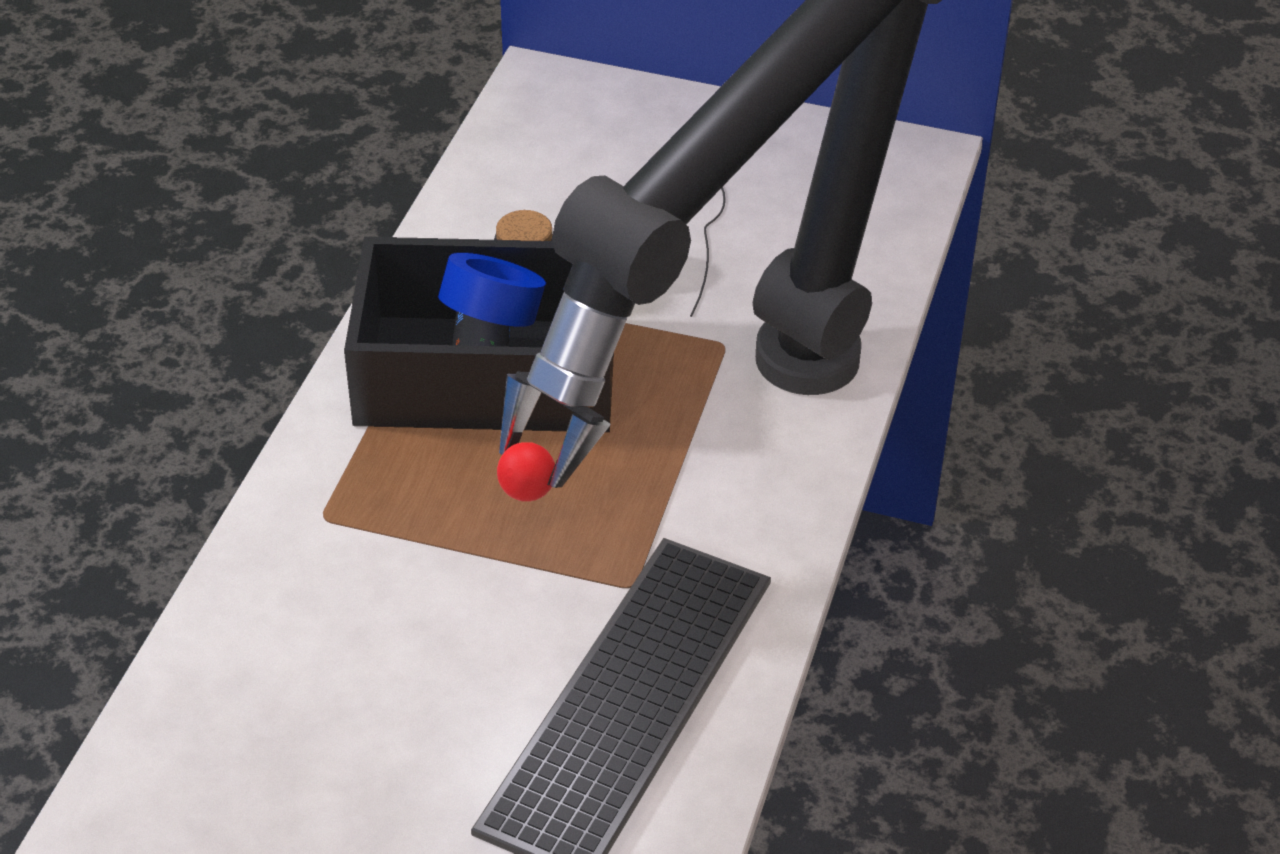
Question: Estimate depth: the keyboard at 623,706.
Answer: about 2.29 meters

Question: How far away from the viewer does point 613,735 sit?
Answer: about 2.26 meters

Question: Work out how far point 664,675 is from the camera's viewpoint.
Answer: about 2.32 meters

